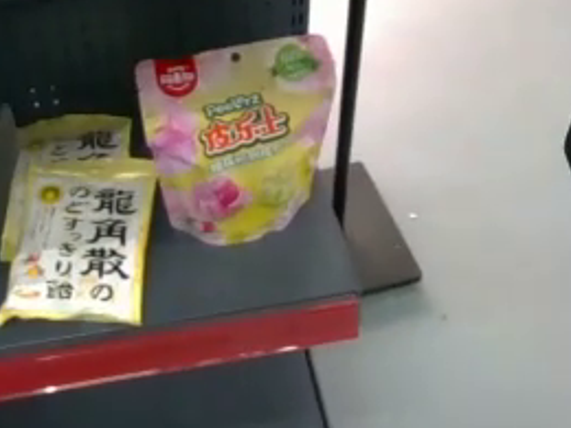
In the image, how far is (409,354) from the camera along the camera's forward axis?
124.6 cm

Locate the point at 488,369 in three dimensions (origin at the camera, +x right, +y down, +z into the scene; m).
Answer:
(0.333, 0.254, 1.243)

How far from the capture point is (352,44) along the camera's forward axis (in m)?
0.995

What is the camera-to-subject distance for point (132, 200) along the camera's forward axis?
726 millimetres

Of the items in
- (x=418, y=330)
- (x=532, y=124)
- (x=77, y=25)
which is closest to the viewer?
(x=77, y=25)

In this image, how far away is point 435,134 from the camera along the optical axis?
5.257ft

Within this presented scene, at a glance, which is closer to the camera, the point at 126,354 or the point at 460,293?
the point at 126,354

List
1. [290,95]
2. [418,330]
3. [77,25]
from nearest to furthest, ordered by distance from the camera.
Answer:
[290,95] < [77,25] < [418,330]

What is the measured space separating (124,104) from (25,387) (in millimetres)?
333

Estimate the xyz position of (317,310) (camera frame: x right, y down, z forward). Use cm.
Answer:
(2.9, 8.7, 67.3)

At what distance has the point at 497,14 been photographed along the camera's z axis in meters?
1.860

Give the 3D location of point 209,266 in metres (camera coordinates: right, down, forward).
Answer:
(-0.072, 0.050, 0.697)

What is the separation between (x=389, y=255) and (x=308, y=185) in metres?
0.630

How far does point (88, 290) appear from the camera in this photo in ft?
2.139

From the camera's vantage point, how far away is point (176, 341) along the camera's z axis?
65.9 cm

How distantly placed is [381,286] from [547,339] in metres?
0.289

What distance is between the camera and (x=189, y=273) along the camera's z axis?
692mm

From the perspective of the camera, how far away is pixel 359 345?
1248 mm

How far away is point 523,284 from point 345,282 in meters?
0.764

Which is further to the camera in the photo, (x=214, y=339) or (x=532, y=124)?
(x=532, y=124)

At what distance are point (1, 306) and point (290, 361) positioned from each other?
0.521 m

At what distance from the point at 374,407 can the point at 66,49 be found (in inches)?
29.33

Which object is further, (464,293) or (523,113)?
(523,113)
